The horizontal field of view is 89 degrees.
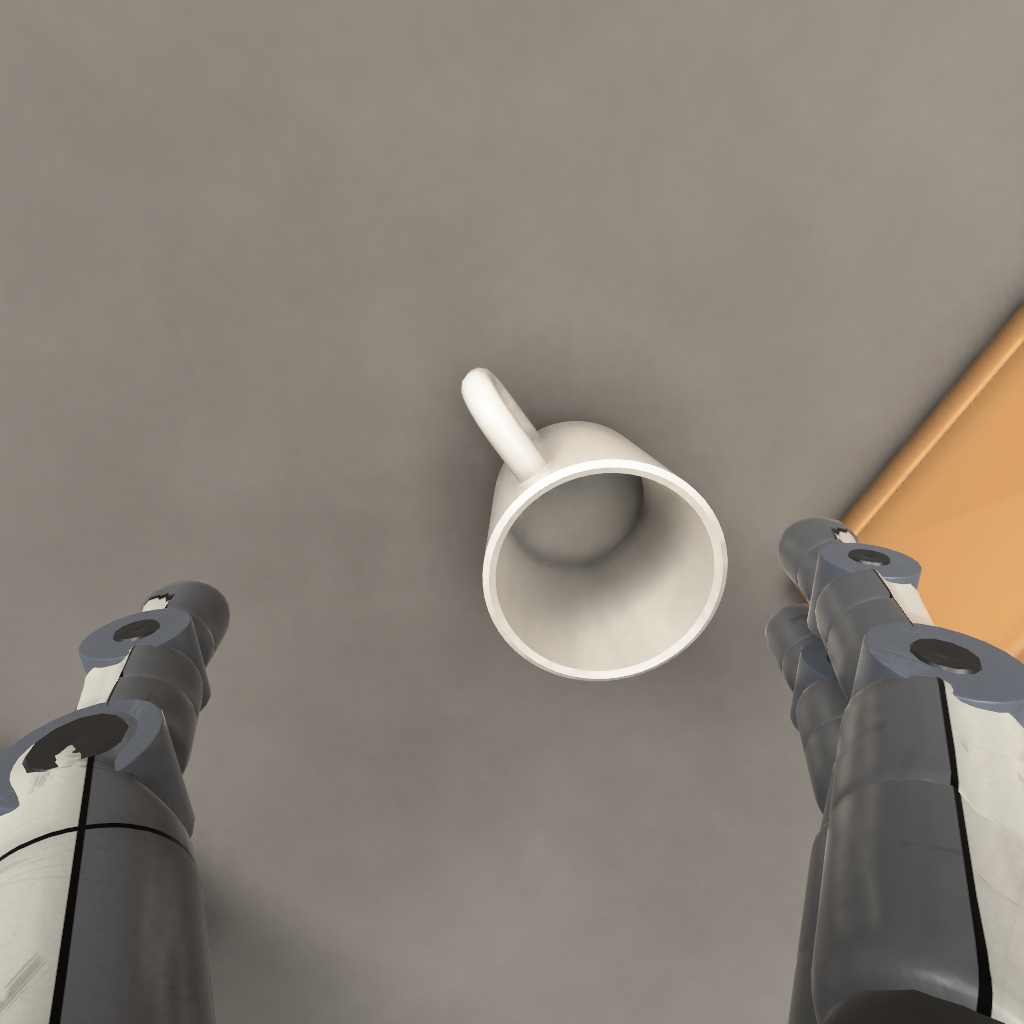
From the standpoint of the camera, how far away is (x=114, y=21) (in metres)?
0.182

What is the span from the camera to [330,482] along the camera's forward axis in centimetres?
23.7

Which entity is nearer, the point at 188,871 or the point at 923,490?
the point at 188,871

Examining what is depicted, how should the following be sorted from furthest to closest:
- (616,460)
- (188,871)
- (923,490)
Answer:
1. (923,490)
2. (616,460)
3. (188,871)

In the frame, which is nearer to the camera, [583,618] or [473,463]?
[583,618]

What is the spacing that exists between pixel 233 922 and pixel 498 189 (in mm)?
446

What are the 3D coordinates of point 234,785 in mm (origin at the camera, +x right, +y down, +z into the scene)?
(-158, 156, 295)

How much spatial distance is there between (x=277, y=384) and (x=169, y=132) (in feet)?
0.313

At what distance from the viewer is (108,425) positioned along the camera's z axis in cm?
22.8

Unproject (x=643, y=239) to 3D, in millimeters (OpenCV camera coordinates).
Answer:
(52, -109, 206)

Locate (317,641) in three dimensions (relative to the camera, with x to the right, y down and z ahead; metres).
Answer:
(-0.100, 0.066, 0.265)

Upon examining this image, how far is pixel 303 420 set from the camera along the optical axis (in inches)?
8.98

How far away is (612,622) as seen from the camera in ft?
0.646

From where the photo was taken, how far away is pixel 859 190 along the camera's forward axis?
20.1cm

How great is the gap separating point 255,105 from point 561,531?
20.3 centimetres

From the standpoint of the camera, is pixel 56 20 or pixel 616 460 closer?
pixel 616 460

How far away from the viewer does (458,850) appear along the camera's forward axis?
314mm

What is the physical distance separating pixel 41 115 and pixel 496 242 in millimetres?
172

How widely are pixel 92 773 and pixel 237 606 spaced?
0.690ft

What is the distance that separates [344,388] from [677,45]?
0.179 metres

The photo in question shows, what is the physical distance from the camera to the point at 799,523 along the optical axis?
120mm

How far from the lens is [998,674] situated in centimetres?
6.3

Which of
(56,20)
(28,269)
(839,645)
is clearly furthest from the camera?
(28,269)
